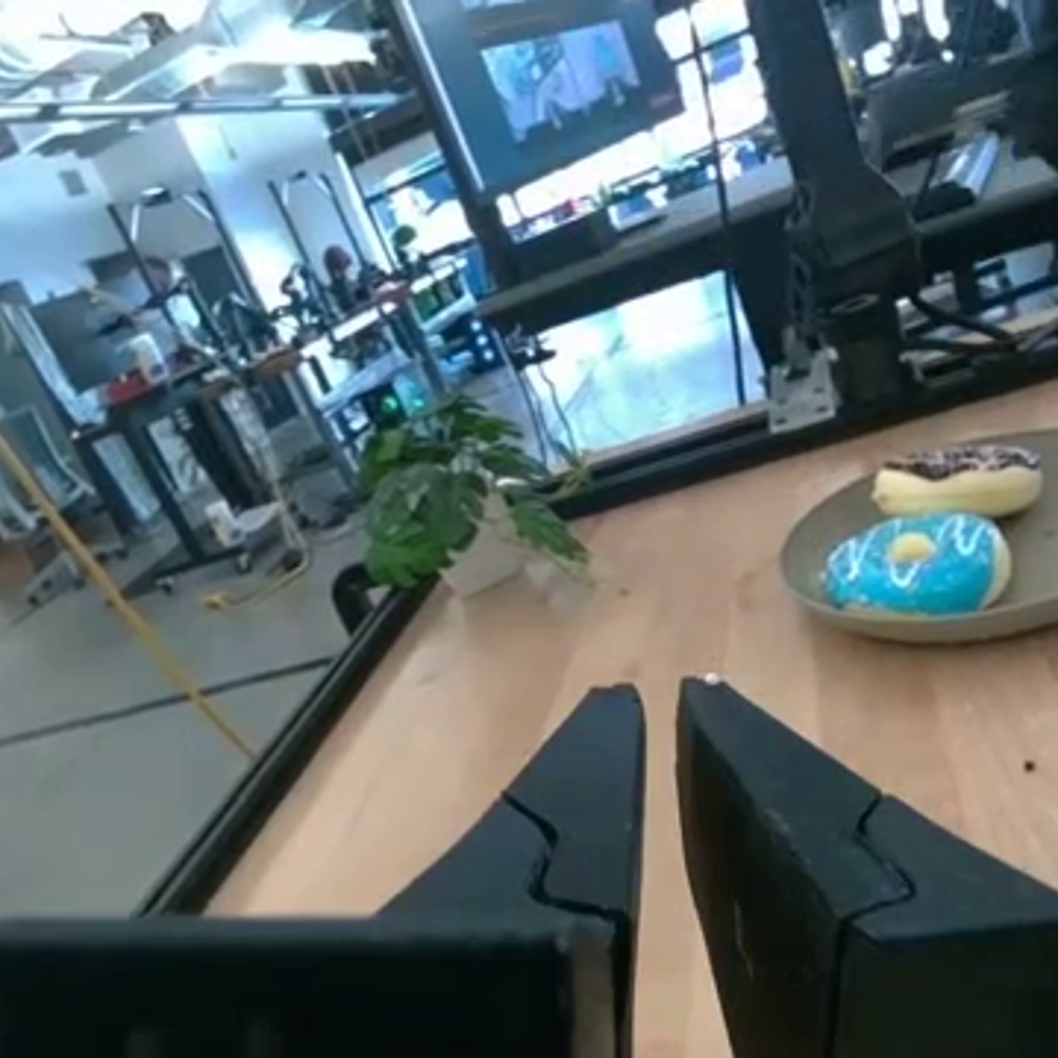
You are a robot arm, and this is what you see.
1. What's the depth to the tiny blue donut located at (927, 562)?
I'd say 43.3 cm.
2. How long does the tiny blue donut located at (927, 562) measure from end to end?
close to 8.2 cm
